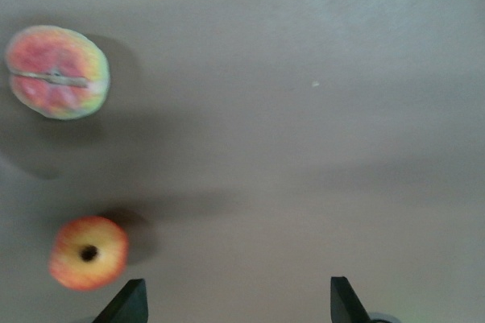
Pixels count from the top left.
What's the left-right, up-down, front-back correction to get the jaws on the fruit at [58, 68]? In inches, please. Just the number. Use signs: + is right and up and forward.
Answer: -6.0, 5.2, 4.1
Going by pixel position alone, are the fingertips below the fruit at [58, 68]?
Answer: yes
